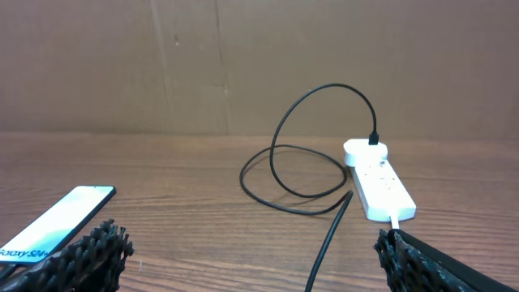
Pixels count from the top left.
How far forward of the tool tip is the phone at pixel (x=44, y=238), along the tool axis?
[1] 194 millimeters
[2] 131 millimeters
[1] 194 millimeters
Looking at this frame, should the TCP go left to align with the phone at pixel (x=44, y=238)?
[1] No
[2] Yes
[2] Yes
